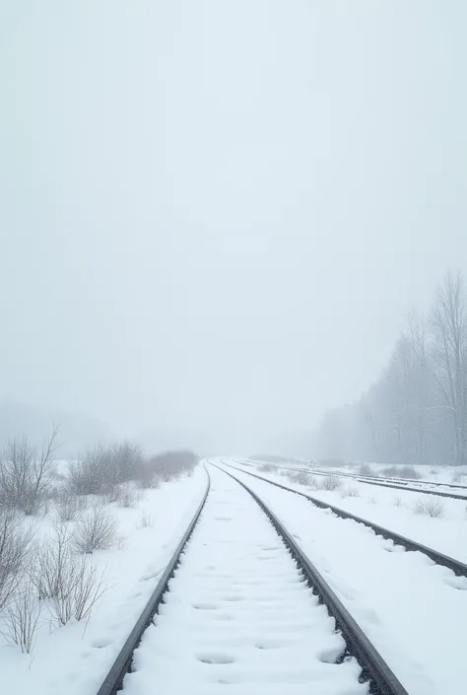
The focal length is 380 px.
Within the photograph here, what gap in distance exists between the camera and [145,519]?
30.4 ft

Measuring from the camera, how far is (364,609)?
161 inches

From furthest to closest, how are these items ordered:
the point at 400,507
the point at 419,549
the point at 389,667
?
the point at 400,507, the point at 419,549, the point at 389,667

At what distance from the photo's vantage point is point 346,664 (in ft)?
9.68

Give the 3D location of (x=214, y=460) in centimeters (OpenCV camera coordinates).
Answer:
(-281, 1660, 5597)

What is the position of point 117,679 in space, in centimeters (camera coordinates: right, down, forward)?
(-78, 224, 257)

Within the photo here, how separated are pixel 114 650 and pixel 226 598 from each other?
5.30 ft

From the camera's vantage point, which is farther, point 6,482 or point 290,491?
point 290,491

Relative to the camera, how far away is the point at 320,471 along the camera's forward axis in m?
26.3

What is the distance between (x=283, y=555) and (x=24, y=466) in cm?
692

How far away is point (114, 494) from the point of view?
1261 centimetres

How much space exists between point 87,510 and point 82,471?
3.96m

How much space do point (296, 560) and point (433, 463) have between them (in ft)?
117

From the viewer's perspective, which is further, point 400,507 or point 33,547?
point 400,507

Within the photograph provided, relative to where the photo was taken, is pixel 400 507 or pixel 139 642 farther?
pixel 400 507

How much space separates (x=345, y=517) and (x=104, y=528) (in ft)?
19.6

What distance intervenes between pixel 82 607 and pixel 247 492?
12.4 meters

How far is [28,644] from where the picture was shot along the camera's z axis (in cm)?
345

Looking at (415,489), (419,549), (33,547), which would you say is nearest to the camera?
(33,547)

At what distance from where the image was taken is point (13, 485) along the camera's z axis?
30.3 feet

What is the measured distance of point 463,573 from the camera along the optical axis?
5.14 m

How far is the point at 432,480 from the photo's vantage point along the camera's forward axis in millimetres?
20266

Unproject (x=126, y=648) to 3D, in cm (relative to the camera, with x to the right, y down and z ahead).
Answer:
(-83, 232, 295)
